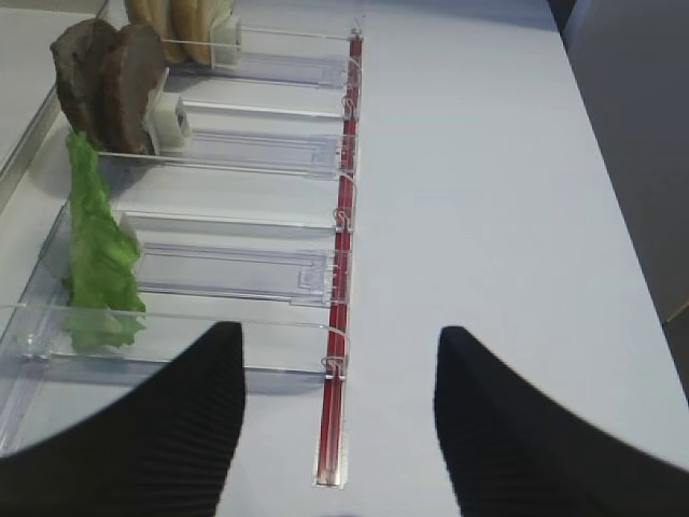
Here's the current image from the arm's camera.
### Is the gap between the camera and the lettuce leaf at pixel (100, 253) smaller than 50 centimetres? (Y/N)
Y

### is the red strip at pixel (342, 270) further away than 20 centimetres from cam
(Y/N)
Y

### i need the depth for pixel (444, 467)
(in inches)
10.7 inches

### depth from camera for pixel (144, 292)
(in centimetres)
32.4 centimetres

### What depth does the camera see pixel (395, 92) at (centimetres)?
45.5 centimetres

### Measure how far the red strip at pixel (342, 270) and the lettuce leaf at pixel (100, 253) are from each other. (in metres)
0.146 metres

